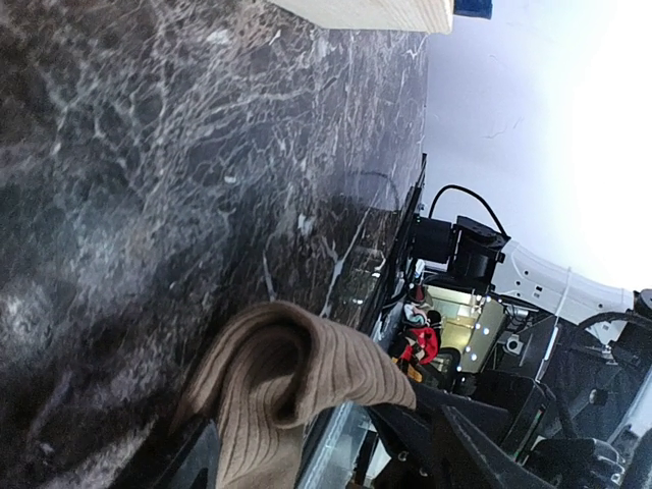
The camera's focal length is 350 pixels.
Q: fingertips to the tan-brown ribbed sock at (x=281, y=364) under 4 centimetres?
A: Yep.
